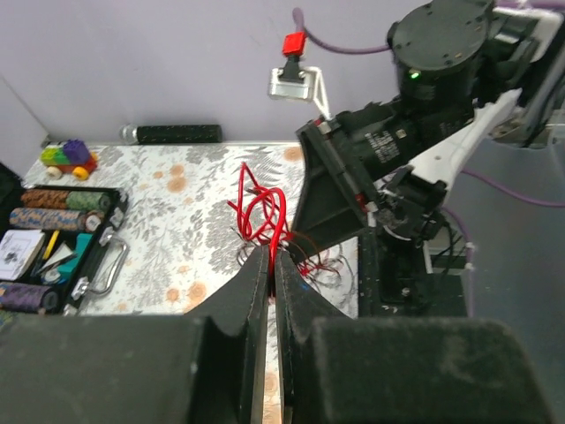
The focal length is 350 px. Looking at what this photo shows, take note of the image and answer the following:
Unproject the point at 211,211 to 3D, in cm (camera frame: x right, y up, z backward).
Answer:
(-11.6, 0.7, -62.7)

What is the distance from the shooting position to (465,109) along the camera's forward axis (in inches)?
10.80

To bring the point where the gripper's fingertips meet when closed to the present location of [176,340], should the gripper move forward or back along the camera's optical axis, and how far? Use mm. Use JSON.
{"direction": "back", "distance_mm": 113}

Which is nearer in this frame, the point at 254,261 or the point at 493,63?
the point at 254,261

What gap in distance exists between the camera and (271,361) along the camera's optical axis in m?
0.461

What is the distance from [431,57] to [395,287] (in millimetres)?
351

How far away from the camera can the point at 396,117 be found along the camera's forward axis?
0.289m

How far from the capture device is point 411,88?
24.8 centimetres

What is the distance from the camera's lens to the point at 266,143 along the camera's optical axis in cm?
72.5

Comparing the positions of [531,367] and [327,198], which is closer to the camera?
[531,367]

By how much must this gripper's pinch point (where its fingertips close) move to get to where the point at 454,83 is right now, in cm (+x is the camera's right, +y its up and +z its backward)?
(12.4, 10.8, -8.5)

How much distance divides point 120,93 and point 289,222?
45.2 centimetres

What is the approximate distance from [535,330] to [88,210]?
711 millimetres

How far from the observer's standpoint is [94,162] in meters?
0.729

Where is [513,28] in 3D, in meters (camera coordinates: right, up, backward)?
(0.189, 0.148, -0.272)

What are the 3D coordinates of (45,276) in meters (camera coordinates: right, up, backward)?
(-0.373, -0.100, -0.555)

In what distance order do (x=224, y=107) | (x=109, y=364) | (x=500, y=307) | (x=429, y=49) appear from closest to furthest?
(x=109, y=364) < (x=429, y=49) < (x=500, y=307) < (x=224, y=107)

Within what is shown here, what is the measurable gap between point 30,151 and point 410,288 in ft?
2.776

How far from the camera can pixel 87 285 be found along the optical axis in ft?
1.758

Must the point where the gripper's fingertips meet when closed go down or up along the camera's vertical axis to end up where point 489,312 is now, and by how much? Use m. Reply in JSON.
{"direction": "down", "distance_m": 0.115}

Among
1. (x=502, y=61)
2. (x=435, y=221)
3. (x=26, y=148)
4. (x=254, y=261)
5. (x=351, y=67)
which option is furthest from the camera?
(x=26, y=148)

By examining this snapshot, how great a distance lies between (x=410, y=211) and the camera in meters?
0.425

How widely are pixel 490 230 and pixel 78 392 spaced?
2.062ft

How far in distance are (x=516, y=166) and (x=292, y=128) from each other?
16.90 inches

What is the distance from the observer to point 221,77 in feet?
2.164

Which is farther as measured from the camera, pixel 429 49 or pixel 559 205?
pixel 559 205

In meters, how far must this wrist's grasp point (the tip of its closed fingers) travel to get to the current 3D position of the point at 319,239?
0.167
